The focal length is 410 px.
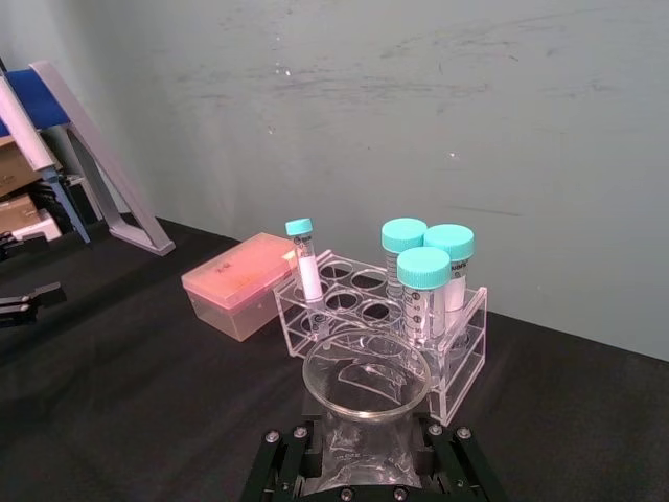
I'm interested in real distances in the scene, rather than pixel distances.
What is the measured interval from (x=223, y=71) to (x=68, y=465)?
794 millimetres

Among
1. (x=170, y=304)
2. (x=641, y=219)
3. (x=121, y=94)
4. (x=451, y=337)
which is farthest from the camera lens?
(x=121, y=94)

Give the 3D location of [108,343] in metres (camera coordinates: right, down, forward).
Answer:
(-0.245, 0.099, 0.443)

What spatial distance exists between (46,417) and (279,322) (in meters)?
0.22

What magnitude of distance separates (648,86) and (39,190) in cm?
196.5

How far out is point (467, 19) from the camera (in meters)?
0.55

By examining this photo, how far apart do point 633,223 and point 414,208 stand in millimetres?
327

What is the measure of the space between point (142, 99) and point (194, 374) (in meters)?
1.01

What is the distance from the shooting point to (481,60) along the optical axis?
0.56 metres

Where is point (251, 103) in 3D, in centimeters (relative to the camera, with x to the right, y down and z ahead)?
(-17.6, -31.8, 87.6)

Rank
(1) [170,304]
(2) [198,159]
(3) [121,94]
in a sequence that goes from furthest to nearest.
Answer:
(3) [121,94], (2) [198,159], (1) [170,304]

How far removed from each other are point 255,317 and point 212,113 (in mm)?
716

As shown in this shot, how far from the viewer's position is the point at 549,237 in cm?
61.8

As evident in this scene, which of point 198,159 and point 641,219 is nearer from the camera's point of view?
point 641,219

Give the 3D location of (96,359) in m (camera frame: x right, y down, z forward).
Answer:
(-0.246, 0.111, 0.424)

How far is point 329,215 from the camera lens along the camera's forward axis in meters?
0.89

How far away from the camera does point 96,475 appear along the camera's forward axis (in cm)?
30.6

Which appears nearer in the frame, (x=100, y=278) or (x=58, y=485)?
(x=58, y=485)

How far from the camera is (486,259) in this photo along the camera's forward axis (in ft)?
2.30

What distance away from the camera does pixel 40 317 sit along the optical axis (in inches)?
20.11

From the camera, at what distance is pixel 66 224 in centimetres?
165.4

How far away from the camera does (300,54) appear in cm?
73.8
